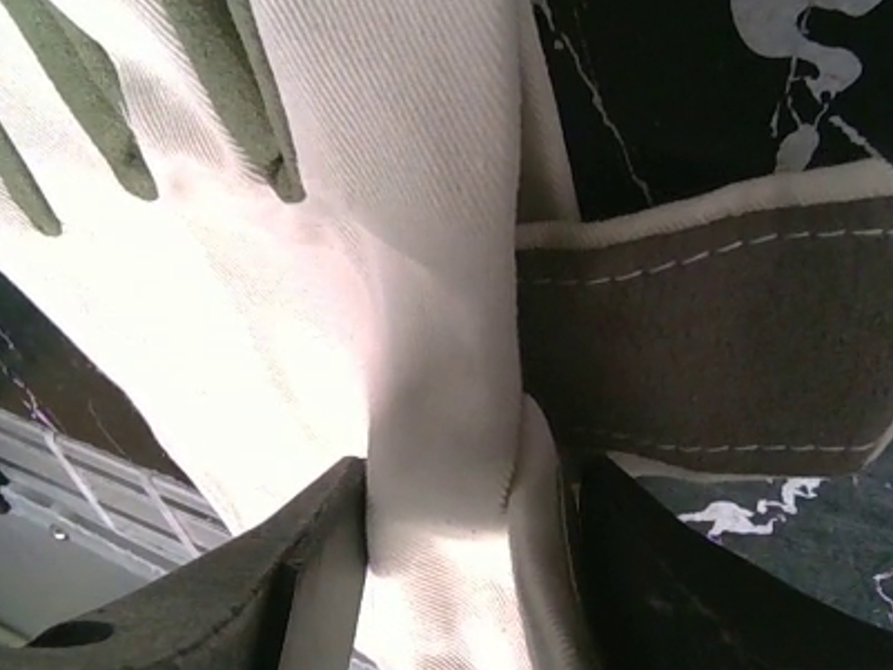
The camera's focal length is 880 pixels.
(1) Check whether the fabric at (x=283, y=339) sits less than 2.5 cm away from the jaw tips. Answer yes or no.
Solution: No.
